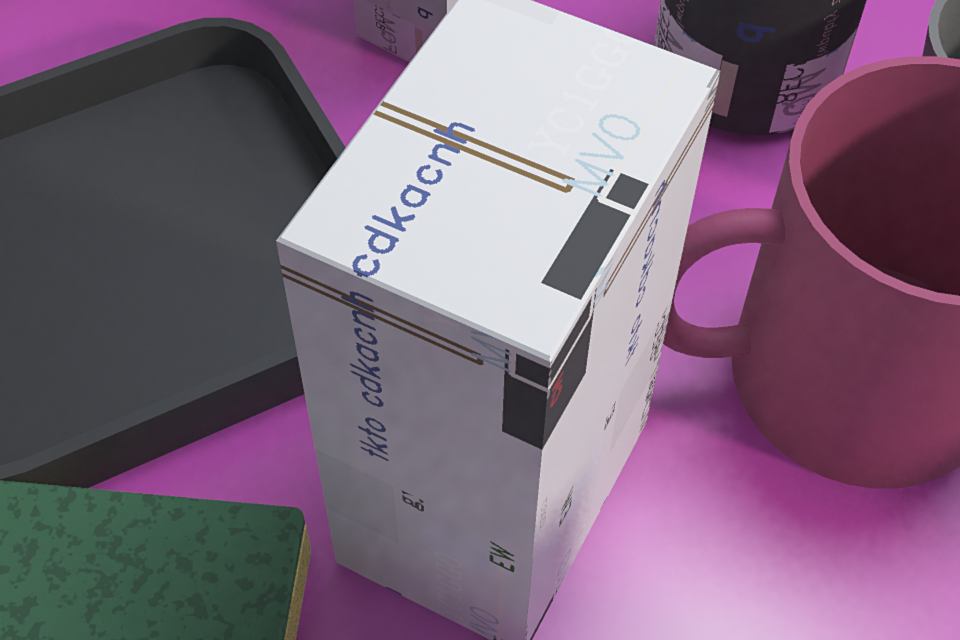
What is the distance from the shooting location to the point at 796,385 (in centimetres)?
43.3

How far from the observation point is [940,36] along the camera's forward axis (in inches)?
18.81

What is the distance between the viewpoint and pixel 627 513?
1.481ft

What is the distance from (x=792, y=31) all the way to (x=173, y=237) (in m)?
0.23

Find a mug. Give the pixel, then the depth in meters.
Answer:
(830, 315), 0.398 meters

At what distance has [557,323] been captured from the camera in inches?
11.44

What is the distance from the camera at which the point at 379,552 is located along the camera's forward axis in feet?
1.36

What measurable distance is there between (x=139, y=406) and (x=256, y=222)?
0.08m

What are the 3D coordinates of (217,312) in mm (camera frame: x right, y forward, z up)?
(-90, 489, 3)

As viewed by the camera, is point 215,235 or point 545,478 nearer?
point 545,478

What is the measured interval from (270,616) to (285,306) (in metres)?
0.12

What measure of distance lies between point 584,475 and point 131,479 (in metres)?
0.15

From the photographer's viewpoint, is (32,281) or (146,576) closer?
(146,576)

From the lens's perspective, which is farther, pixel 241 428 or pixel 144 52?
pixel 144 52

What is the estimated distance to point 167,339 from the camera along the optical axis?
48.2cm

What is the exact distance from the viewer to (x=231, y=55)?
548 millimetres

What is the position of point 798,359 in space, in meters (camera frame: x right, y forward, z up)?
(0.095, 0.424, -0.012)

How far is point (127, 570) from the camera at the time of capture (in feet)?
1.35
